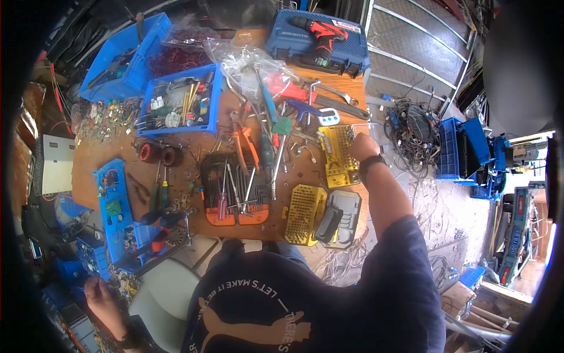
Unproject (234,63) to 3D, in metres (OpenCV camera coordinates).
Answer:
(-0.164, -0.373, 0.486)

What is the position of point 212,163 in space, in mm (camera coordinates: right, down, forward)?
(-220, -46, 515)

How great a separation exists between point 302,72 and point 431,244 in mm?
1785

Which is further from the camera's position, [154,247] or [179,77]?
[179,77]

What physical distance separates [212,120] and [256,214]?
0.291m

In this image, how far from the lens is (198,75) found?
18.00 inches

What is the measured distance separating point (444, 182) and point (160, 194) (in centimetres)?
203.4

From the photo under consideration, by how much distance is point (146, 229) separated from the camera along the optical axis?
35.97 inches

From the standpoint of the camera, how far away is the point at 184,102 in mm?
456

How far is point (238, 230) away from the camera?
0.521 meters

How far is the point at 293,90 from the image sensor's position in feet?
1.709

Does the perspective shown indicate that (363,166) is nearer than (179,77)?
Yes

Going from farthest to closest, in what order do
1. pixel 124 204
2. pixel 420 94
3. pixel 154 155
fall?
pixel 420 94
pixel 124 204
pixel 154 155

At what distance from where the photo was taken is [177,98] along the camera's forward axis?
44.7 cm

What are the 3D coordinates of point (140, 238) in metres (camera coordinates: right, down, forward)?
(-0.932, 0.386, 0.843)

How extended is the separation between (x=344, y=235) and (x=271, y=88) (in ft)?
1.690

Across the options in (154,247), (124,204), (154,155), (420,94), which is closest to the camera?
(154,247)

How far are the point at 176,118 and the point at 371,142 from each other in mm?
557

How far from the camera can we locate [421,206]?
49.06 inches

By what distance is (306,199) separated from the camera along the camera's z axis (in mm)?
521

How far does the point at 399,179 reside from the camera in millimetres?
1233

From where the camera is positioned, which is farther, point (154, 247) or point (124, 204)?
point (124, 204)

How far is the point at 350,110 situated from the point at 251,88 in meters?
0.327
